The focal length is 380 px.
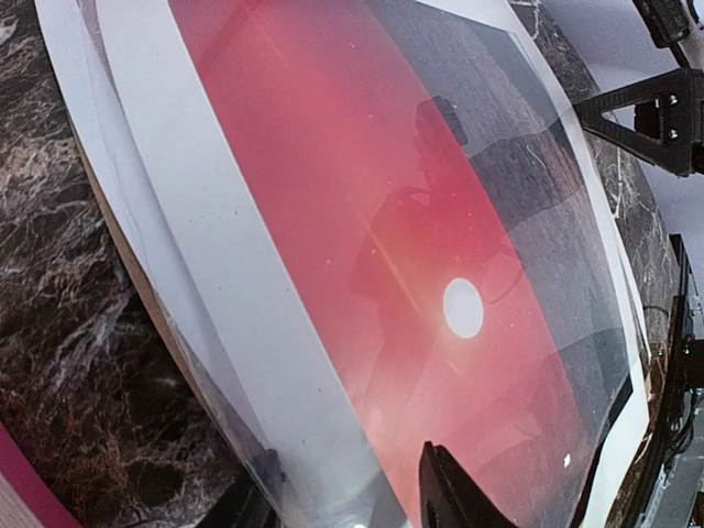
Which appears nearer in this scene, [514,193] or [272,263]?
[272,263]

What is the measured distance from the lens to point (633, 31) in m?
0.300

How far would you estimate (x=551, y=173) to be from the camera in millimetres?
215

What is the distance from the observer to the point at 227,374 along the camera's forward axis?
0.347ft

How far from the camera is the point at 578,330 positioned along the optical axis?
0.201 m

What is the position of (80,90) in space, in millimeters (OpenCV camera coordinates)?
(-88, -58, 96)

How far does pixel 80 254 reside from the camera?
9.4 cm

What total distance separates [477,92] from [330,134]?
0.356 feet

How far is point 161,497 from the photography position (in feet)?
0.303

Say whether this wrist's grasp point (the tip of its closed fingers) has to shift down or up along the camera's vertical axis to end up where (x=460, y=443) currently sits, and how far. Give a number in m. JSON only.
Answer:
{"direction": "down", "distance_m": 0.021}

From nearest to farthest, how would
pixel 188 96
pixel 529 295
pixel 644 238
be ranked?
pixel 188 96, pixel 529 295, pixel 644 238

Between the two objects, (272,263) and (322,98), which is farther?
(322,98)

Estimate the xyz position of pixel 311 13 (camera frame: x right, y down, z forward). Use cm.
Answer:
(-1.4, -11.3, 14.4)

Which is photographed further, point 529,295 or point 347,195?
point 529,295

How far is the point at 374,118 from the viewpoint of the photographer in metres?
0.148

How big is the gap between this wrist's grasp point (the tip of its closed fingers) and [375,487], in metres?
0.040

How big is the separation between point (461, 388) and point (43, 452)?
0.507ft

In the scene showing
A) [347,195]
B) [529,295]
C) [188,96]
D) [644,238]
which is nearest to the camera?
[188,96]

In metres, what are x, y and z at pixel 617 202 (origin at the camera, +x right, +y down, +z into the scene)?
(0.253, -0.057, 0.280)

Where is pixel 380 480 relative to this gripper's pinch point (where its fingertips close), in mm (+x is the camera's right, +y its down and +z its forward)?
(11, 24, 30)

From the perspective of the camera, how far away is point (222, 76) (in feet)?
0.391

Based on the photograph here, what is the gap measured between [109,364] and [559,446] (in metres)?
0.225

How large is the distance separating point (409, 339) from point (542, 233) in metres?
0.116

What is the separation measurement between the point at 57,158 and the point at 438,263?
0.479 ft

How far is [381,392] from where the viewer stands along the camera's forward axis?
0.128 metres

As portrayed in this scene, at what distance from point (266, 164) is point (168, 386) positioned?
0.078 m

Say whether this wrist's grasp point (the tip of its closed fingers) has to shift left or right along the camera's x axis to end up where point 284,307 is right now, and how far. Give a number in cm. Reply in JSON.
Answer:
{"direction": "left", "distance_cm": 2.1}
